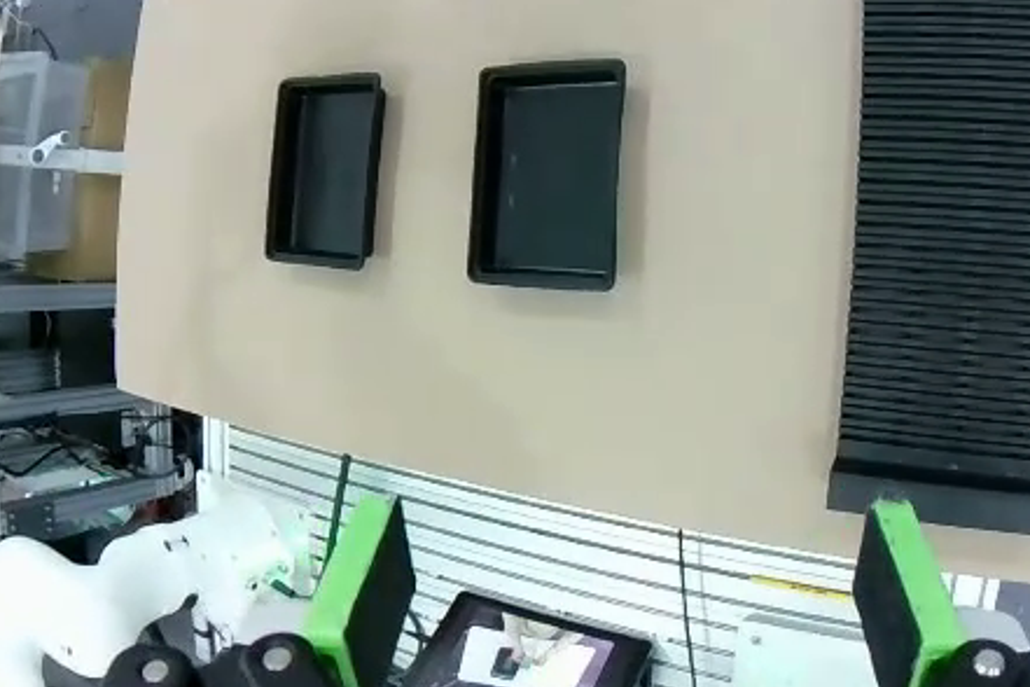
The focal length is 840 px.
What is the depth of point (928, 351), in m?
0.576
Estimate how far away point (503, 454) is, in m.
0.747
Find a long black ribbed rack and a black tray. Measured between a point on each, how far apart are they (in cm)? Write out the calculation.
Long black ribbed rack: pixel (977, 206), depth ≈ 55.9 cm
Black tray: pixel (545, 115), depth ≈ 72.0 cm
Gap across the image ≈ 33.4 cm
Depth gap = 72.0 − 55.9 = 16.1 cm
Total distance = √(gap across the image² + depth gap²) = √(33.4² + 16.1²) = 37.1 cm
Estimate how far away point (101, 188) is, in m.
1.940
